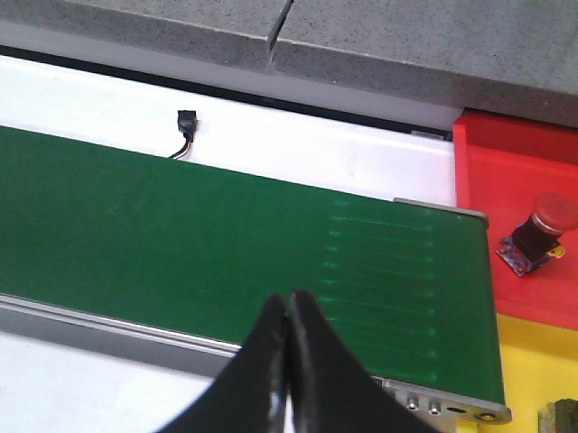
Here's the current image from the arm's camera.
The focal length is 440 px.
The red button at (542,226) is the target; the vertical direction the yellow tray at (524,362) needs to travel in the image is up.
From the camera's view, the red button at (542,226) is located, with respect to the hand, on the right.
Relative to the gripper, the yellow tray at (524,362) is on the right.
